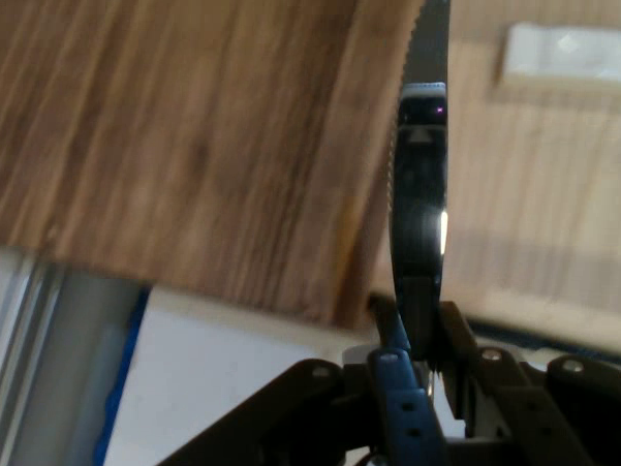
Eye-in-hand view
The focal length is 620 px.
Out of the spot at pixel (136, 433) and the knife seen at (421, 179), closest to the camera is the knife seen at (421, 179).
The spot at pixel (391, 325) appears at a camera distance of 165 mm.
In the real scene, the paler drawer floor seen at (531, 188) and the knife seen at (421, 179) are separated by 332 mm, point to point.
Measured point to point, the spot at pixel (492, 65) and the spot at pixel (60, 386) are 443 mm apart.
